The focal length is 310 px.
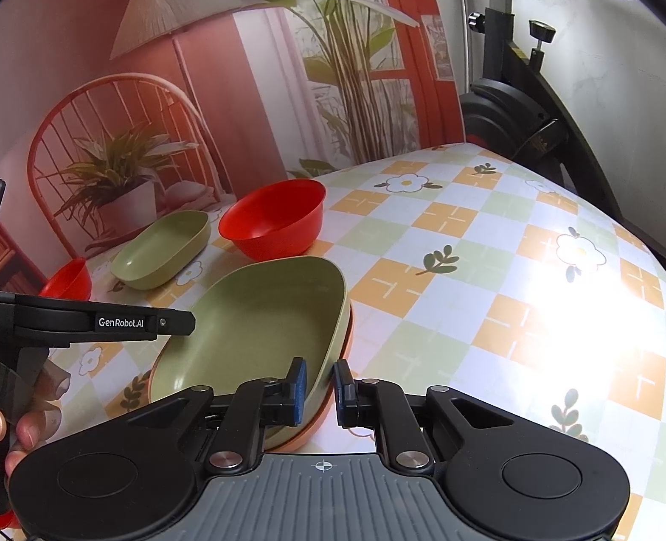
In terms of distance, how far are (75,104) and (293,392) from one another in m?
0.643

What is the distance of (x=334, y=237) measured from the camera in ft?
1.119

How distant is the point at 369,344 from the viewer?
0.227 m

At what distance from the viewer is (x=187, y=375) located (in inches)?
7.27

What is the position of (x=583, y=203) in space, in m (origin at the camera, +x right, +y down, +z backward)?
(0.331, -0.094, -0.317)

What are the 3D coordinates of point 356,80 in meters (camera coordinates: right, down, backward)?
(0.048, -0.364, -0.531)

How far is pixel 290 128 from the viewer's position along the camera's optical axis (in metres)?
0.566

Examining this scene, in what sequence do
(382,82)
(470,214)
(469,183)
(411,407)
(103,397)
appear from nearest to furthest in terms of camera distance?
(411,407) → (103,397) → (470,214) → (469,183) → (382,82)

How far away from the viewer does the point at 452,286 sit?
0.250m

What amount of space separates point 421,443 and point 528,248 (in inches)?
10.56

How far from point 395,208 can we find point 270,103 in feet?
1.137

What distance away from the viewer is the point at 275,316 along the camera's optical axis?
0.201 meters

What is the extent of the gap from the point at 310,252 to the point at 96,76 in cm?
51.8

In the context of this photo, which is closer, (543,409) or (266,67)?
(543,409)

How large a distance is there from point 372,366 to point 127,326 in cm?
15.8

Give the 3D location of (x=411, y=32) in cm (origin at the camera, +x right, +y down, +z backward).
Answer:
(15.8, -47.1, -48.2)

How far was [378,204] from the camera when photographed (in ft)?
1.223

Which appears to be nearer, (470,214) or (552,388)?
(552,388)

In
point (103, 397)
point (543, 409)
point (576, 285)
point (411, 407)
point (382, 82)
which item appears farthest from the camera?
point (382, 82)

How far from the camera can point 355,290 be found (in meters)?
0.273

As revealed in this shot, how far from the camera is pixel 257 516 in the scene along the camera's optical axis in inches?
1.54

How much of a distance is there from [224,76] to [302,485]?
1.973 feet

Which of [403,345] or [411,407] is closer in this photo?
[411,407]
